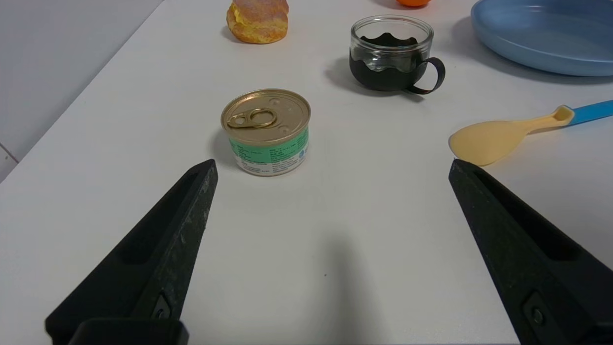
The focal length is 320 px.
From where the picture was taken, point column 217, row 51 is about 0.391 m away.
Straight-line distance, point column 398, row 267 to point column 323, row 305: 0.048 m.
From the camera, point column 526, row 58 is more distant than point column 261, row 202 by 0.098 m.
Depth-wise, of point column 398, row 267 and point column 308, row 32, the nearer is point column 398, row 267.
